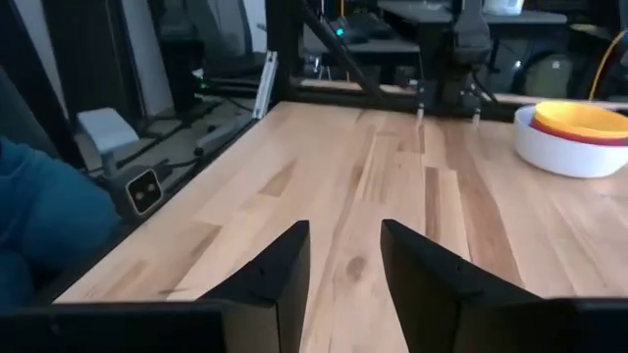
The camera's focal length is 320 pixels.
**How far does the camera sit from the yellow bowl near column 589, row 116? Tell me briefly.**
The distance from the camera to the yellow bowl near column 589, row 116 is 18.4 in.

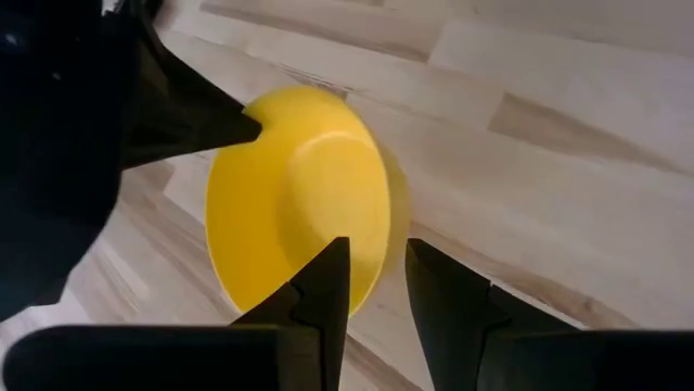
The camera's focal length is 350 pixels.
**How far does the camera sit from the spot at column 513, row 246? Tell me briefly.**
The distance from the camera to the spot at column 513, row 246 is 9.1 in.

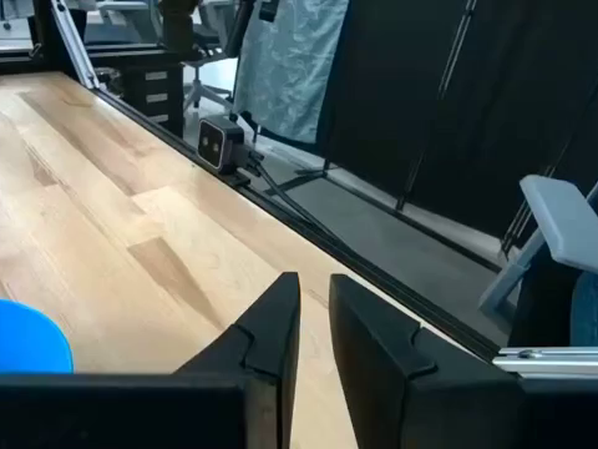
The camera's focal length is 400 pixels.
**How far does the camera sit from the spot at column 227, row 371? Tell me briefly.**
The distance from the camera to the spot at column 227, row 371 is 2.3 in.

